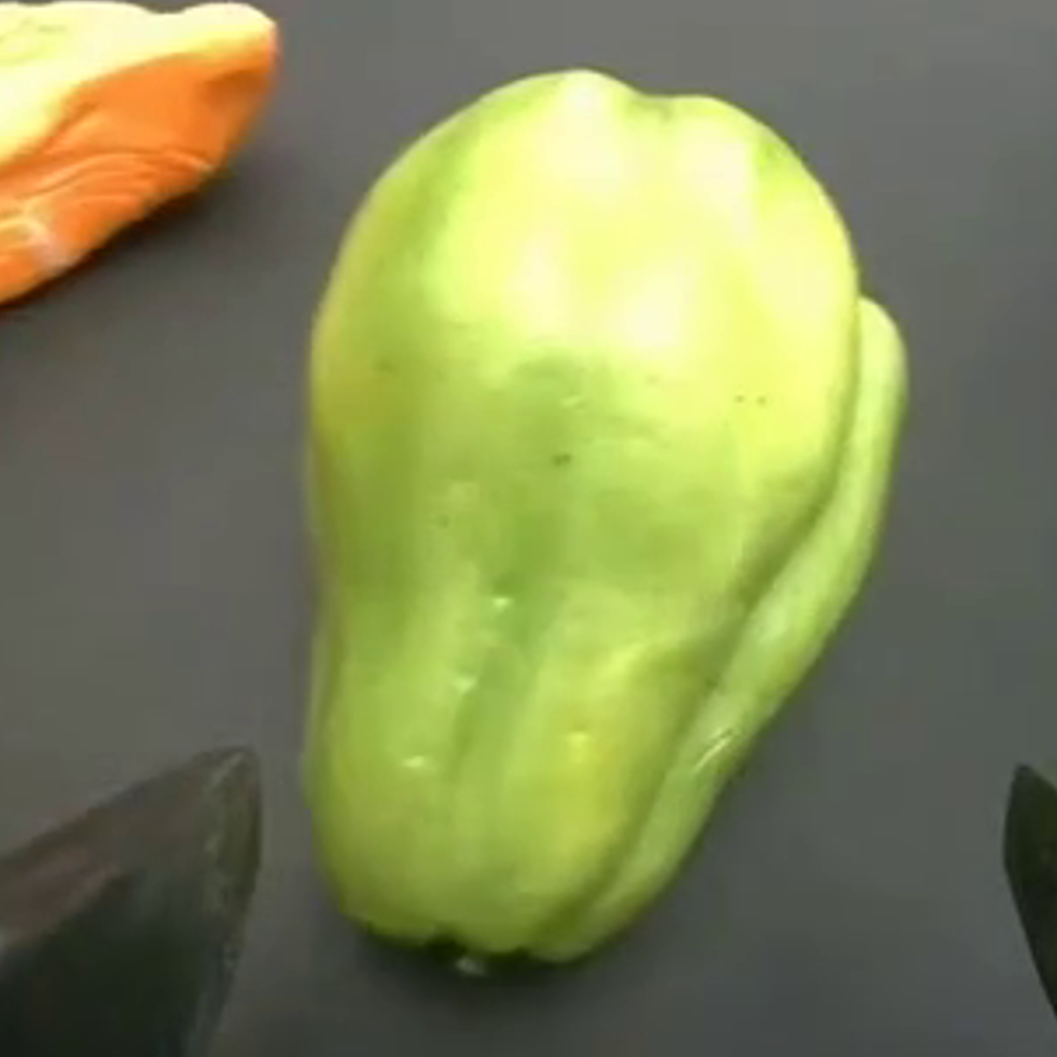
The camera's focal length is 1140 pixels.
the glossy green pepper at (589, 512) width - 6.4 centimeters
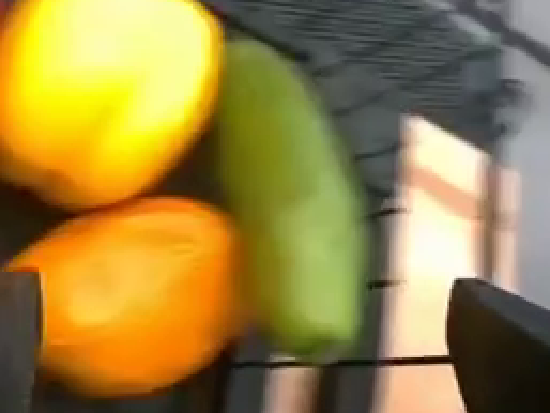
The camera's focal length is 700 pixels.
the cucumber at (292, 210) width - 4.3 centimeters
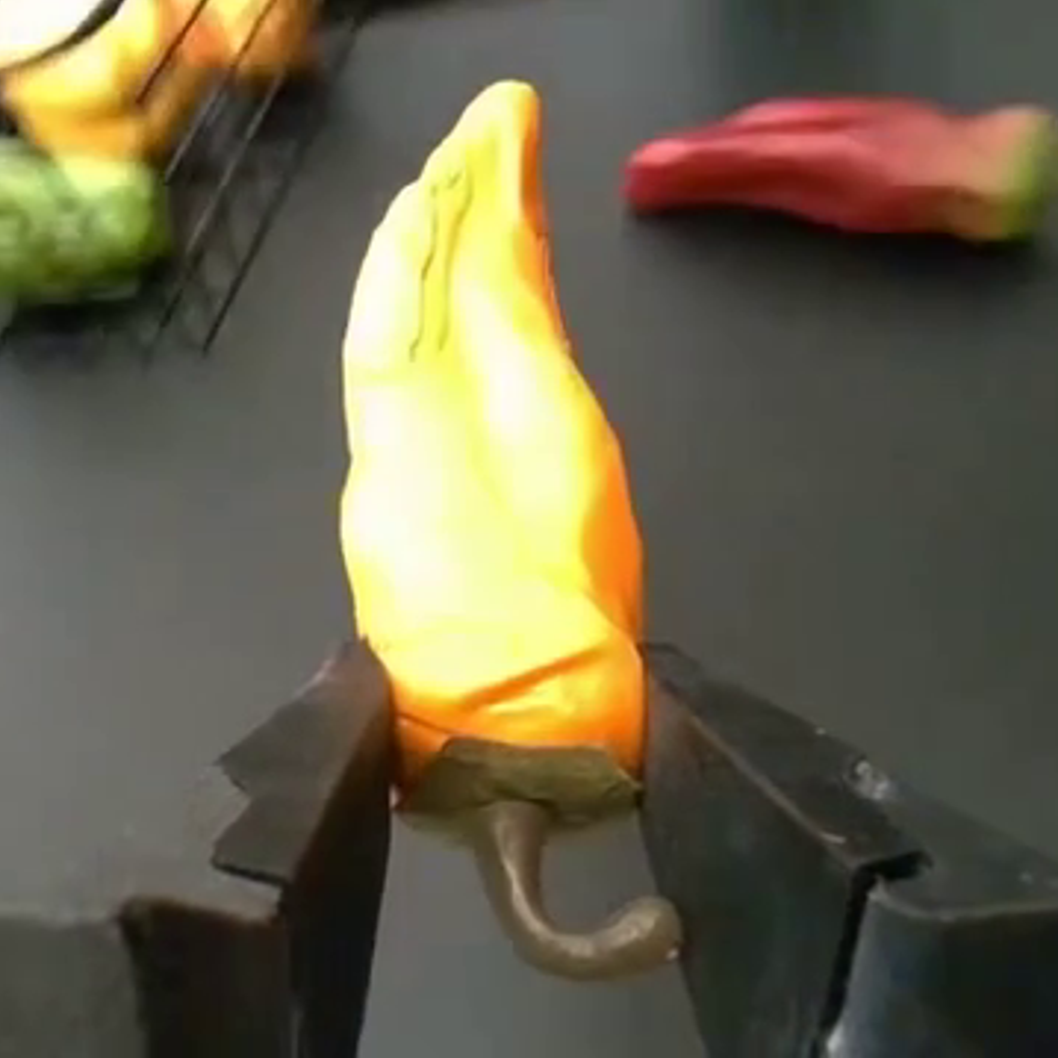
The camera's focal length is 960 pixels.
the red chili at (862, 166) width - 3.6 centimeters
